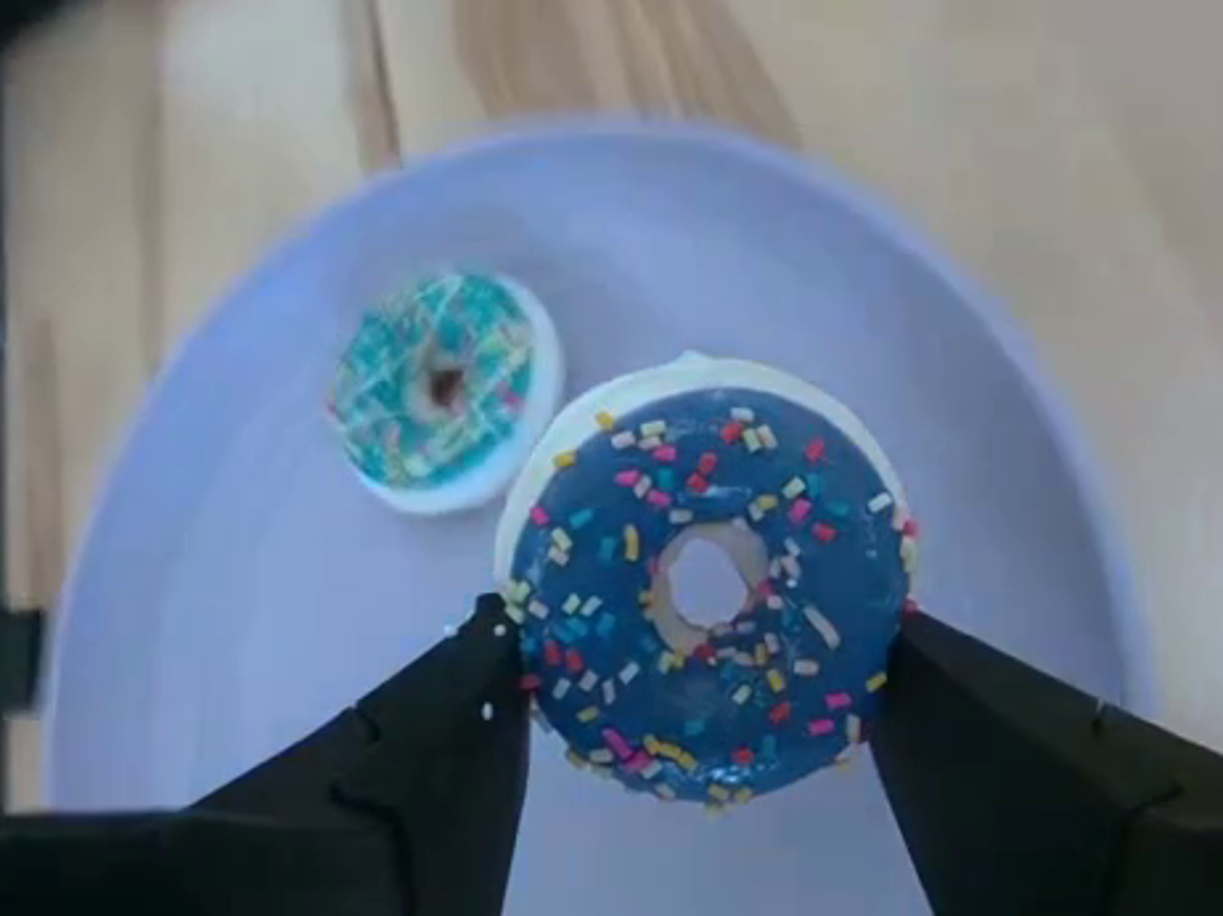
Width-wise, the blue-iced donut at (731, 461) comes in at 1.7 inches.
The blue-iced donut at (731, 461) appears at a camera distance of 3.5 inches.
